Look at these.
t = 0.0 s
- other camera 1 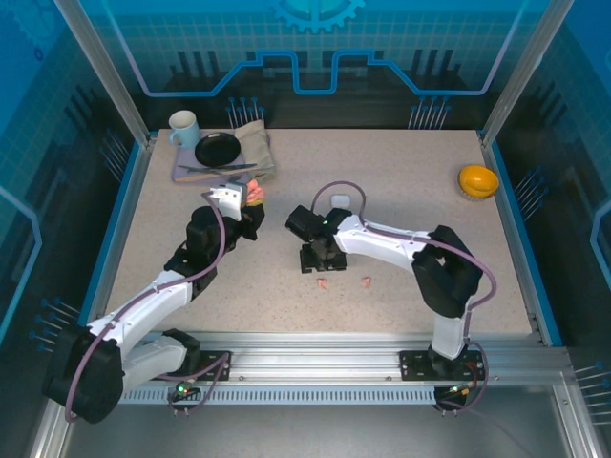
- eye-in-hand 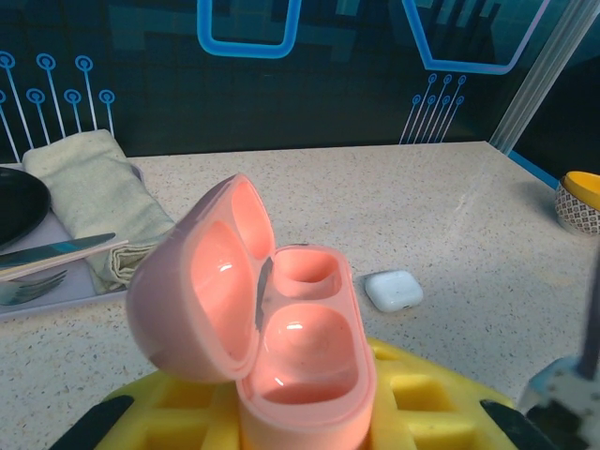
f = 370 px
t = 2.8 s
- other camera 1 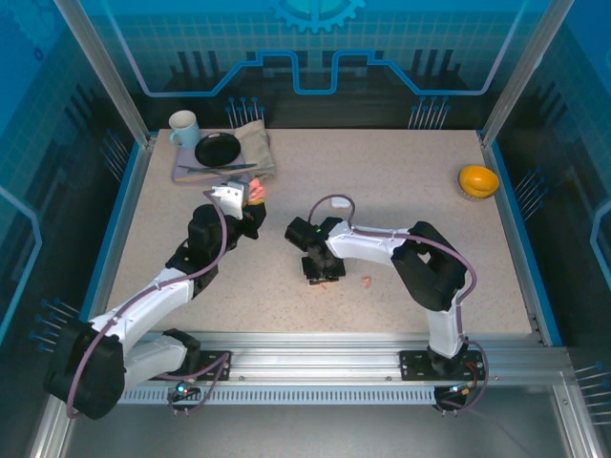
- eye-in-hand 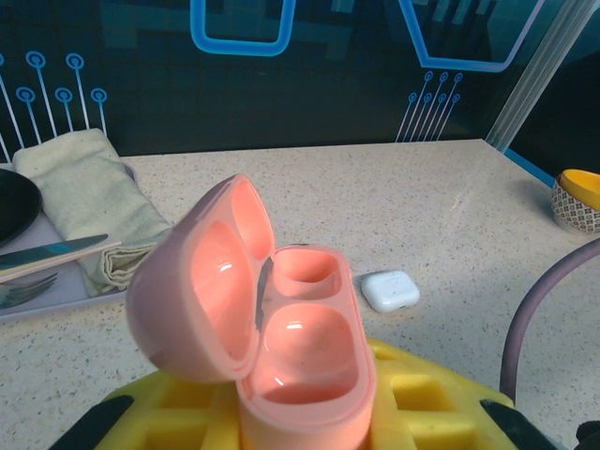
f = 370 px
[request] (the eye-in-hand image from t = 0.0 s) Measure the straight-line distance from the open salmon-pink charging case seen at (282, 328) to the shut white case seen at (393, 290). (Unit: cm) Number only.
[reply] 33.3
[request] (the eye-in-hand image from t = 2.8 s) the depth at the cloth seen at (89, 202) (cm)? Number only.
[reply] 38.8
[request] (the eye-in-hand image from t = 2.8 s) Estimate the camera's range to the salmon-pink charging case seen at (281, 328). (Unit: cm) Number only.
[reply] 6.9
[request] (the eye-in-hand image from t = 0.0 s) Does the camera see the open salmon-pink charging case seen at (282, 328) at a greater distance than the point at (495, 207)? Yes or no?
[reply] No
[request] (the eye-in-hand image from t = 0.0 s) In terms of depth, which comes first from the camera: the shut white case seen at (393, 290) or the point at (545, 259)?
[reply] shut white case seen at (393, 290)
